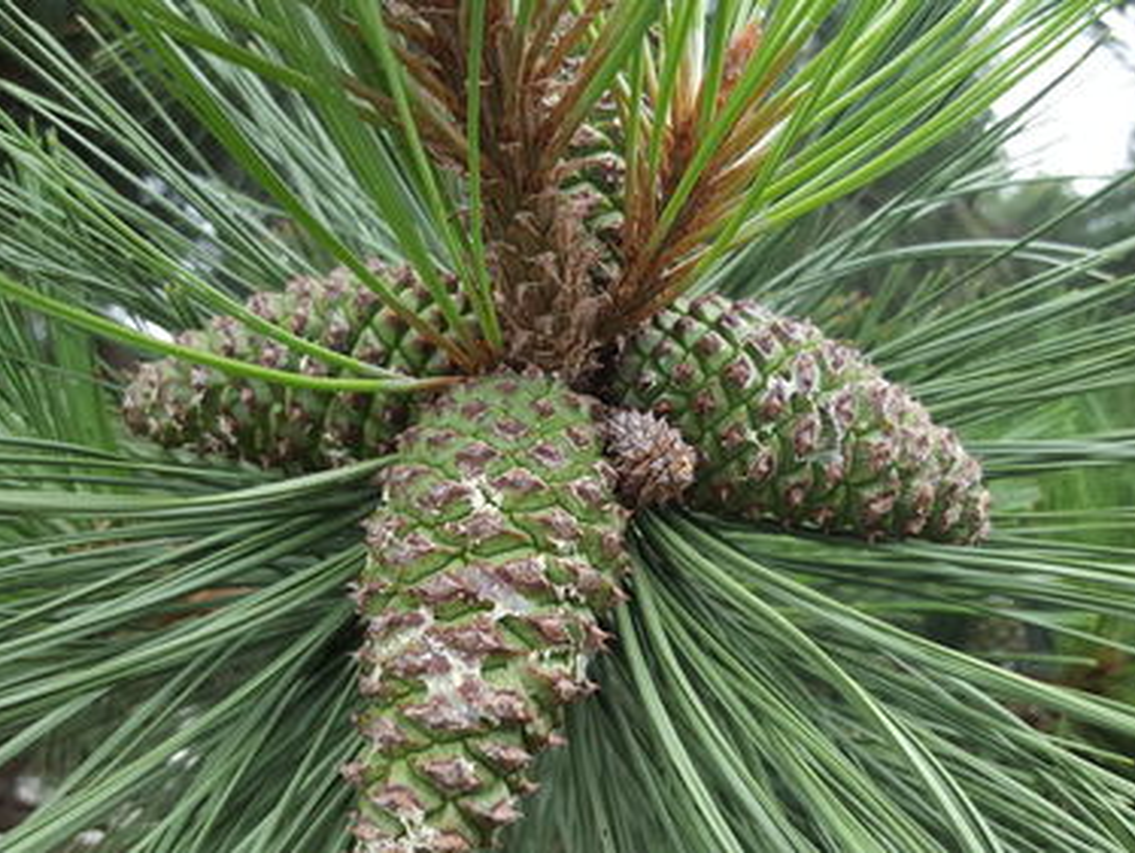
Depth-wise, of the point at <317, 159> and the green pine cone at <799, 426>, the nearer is the green pine cone at <799, 426>.
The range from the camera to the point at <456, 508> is 16.4 inches.
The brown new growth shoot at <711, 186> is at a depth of 17.9 inches.
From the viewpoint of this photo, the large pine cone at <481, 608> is 16.0 inches away.
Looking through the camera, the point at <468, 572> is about 16.1 inches away.
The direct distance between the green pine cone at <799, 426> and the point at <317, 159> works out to 7.2 inches.
